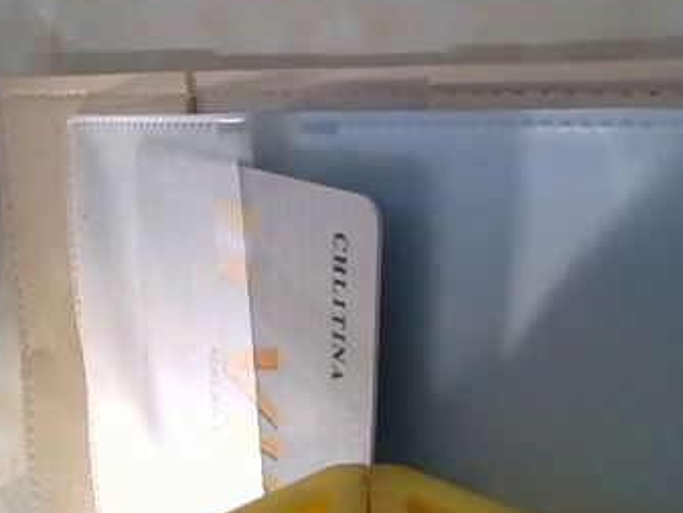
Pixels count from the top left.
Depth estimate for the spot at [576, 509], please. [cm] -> 8.4
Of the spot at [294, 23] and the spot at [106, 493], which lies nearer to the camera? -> spot at [294, 23]
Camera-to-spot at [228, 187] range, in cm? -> 10.5
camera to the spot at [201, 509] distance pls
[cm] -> 12.5
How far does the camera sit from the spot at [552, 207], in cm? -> 7.9
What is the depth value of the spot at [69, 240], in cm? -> 13.9
